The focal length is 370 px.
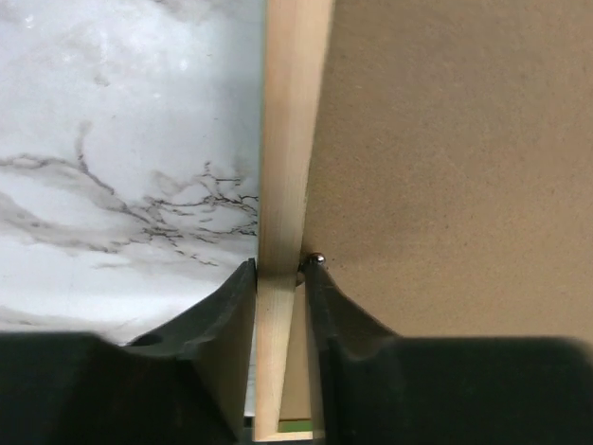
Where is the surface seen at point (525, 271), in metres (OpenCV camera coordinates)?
(0.111, 0.024, 0.177)

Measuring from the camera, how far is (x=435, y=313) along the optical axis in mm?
192

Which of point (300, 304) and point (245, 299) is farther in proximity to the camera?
point (300, 304)

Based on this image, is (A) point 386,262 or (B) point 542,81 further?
(A) point 386,262

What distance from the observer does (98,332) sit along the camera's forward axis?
0.622 ft

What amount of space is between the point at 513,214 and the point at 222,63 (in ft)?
0.423

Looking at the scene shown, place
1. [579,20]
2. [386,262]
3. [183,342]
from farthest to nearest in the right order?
1. [386,262]
2. [579,20]
3. [183,342]

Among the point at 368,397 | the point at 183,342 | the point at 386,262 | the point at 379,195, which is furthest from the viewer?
the point at 386,262

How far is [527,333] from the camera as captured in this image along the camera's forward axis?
210 mm

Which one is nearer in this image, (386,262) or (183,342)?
(183,342)

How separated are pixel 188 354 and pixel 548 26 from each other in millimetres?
126

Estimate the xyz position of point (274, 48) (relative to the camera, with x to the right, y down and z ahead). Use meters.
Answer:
(-0.006, -0.048, 0.103)

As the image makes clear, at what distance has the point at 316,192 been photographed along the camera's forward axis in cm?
13.9

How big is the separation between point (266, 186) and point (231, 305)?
0.050m

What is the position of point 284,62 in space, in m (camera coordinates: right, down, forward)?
(-0.003, -0.046, 0.106)

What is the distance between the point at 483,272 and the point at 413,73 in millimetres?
109

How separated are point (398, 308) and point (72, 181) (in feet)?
0.502

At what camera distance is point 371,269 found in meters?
0.169

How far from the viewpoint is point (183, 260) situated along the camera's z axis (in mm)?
159

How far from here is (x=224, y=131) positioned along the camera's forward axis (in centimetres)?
12.1

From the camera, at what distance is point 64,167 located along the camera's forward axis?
12.5cm

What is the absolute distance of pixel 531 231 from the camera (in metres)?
0.160

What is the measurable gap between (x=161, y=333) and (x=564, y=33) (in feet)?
0.440
